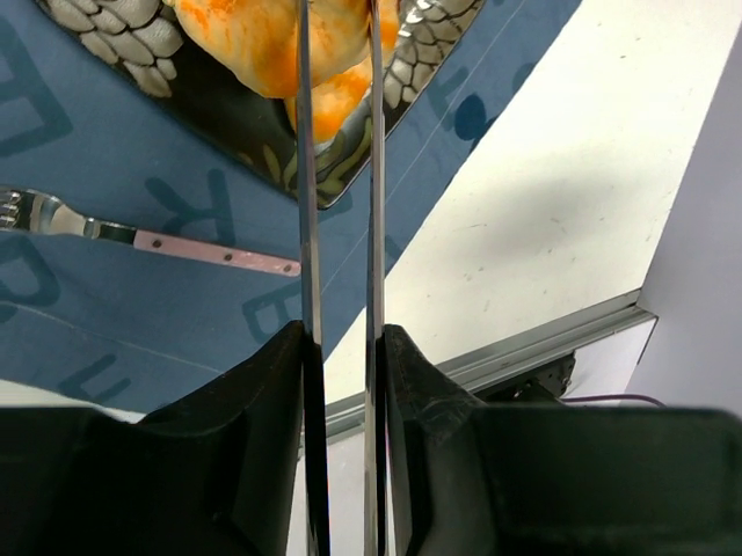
Seen from the wrist camera, the black patterned plate located at (135, 35) is offset from the fingertips by 10.6 centimetres to the left.
